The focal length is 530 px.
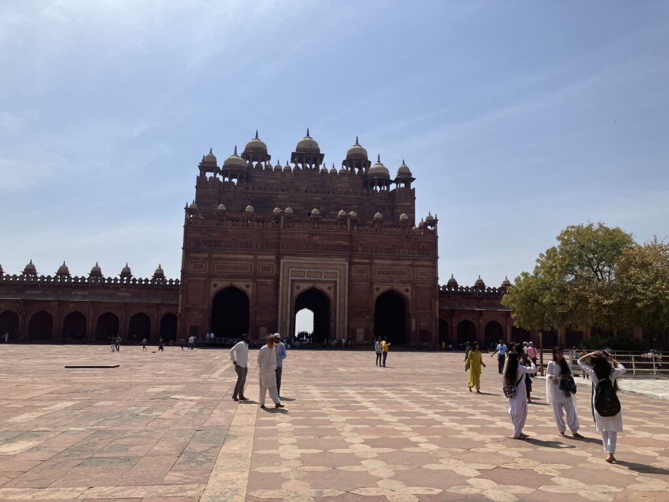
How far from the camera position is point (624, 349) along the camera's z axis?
2036 centimetres

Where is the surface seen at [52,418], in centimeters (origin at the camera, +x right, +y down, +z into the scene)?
(-396, 235, 744)

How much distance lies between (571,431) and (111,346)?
88.6ft

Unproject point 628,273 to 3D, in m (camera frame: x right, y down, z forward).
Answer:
(11.05, 0.85, 19.92)

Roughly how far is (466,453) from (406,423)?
6.16 ft

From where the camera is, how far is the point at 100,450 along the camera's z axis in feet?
18.5

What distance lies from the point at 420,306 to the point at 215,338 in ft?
47.6

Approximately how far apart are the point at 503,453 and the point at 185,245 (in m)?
33.3

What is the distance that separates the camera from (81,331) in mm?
39156

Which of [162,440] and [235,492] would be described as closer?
[235,492]

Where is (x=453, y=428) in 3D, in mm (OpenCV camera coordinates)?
(1654, 2461, 7344)

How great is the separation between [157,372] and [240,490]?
459 inches

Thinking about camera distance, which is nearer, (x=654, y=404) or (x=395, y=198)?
(x=654, y=404)

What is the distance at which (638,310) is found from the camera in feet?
64.2

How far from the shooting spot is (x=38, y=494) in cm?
416

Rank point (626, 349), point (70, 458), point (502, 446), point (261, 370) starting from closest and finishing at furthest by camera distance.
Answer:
point (70, 458), point (502, 446), point (261, 370), point (626, 349)

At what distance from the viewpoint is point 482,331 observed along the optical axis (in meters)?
40.3

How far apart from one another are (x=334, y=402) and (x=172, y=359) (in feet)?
43.4

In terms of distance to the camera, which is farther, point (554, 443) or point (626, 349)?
point (626, 349)

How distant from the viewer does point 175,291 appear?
39594 millimetres

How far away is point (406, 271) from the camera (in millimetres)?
38406

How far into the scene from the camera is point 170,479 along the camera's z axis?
15.1 feet

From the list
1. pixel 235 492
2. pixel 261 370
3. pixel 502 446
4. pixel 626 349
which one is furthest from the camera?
pixel 626 349
